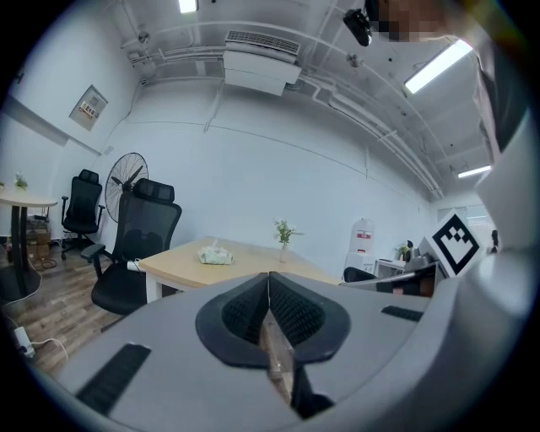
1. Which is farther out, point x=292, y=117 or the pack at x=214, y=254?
point x=292, y=117
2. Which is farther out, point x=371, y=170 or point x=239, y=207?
point x=371, y=170
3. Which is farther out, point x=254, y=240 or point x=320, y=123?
point x=320, y=123
